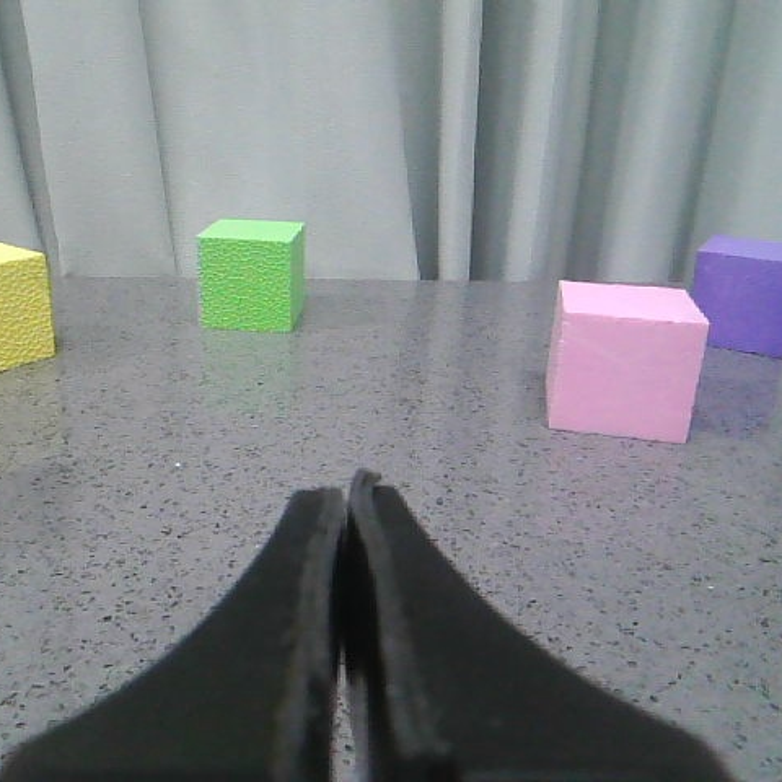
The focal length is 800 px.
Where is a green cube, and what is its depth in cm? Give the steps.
Location: (253, 267)
Endpoints: (250, 220), (250, 329)
Apparent size = 329 - 220 = 109 px
Actual size ≈ 7.3 cm
Distance from the camera = focal length × actual size / apparent size = 800 × 7.3 / 109 = 53.6 cm
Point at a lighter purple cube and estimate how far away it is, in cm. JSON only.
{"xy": [750, 281], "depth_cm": 48.9}
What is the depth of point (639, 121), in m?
0.64
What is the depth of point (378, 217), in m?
0.64
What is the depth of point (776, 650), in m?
0.24
